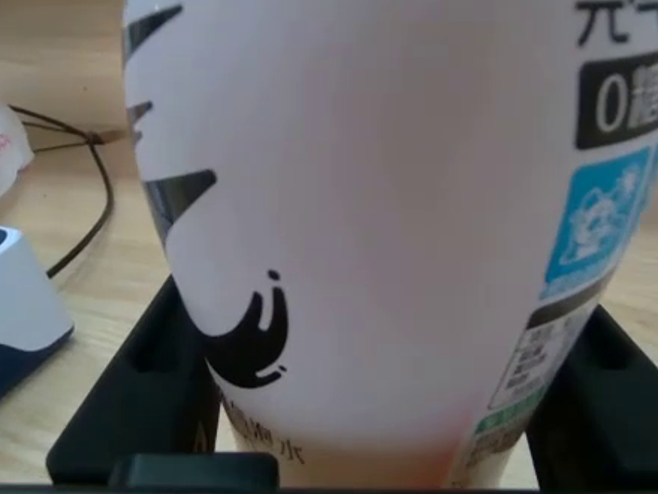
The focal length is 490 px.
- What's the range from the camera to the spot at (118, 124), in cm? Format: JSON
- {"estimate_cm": 58.4}
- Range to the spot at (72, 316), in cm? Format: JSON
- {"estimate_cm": 28.9}
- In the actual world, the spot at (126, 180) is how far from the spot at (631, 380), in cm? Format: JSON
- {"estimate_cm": 44.3}
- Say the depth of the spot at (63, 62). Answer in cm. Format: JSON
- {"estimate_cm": 56.8}
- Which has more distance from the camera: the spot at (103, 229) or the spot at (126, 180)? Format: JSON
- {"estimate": "spot at (126, 180)"}
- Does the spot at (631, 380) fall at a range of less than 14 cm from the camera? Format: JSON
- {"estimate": true}
